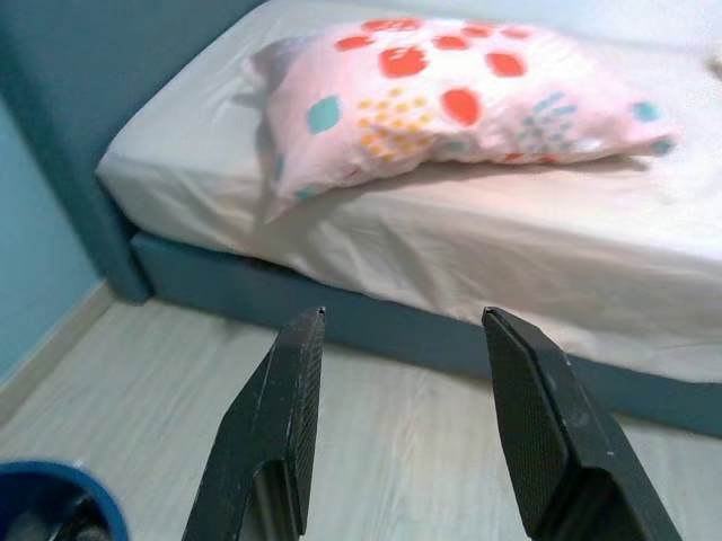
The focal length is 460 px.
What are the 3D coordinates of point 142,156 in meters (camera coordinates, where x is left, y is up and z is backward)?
(0.382, 0.191, -0.791)

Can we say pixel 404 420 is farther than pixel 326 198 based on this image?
Yes

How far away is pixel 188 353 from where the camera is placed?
3.169ft

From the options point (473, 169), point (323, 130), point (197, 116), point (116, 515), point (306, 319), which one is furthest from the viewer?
point (197, 116)

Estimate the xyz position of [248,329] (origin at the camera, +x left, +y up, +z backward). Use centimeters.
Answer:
(25.3, -14.2, -101.6)

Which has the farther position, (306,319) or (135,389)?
(135,389)

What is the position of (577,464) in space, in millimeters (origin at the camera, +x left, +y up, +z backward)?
(-31, -29, -66)

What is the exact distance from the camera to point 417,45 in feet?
2.154

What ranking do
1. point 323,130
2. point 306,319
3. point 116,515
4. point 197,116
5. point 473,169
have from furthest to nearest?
1. point 197,116
2. point 473,169
3. point 323,130
4. point 116,515
5. point 306,319

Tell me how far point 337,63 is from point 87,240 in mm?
633

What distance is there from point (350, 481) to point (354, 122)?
603mm

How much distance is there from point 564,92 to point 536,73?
5.0 cm

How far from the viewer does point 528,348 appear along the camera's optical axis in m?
0.087

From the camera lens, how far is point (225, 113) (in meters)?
0.870

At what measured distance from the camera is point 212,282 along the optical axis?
927 mm

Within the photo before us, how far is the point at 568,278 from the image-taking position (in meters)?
0.680

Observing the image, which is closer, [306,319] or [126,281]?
[306,319]

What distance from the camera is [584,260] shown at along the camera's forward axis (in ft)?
2.144

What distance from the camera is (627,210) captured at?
26.88 inches

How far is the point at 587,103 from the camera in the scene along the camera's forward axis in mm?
677

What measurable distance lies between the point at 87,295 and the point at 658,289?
106.5 cm

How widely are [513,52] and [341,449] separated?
0.729m

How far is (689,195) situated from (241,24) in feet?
3.527
